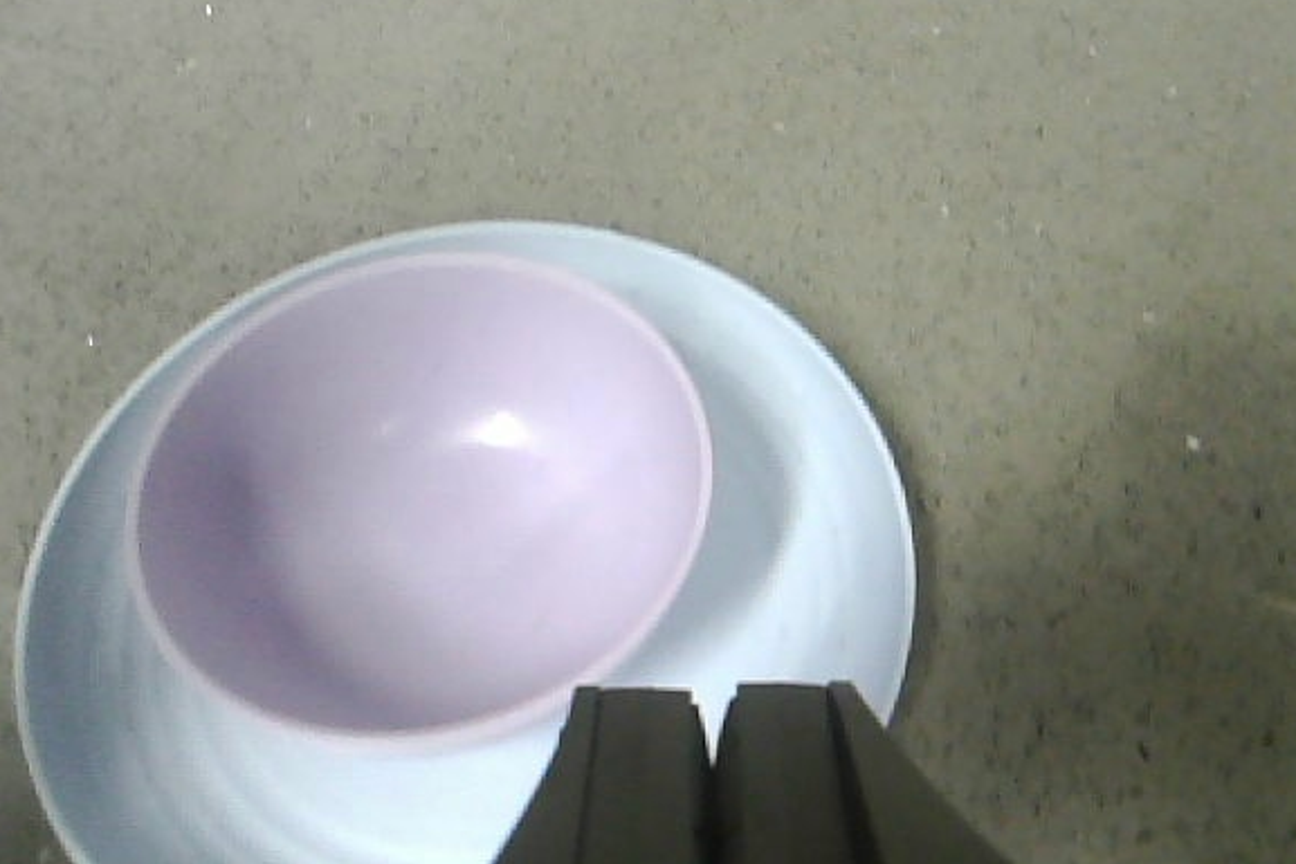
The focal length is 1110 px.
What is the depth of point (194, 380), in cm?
27.0
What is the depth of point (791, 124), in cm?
40.8
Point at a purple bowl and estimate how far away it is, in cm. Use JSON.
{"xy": [421, 506], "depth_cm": 30.6}
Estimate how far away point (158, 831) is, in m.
0.258
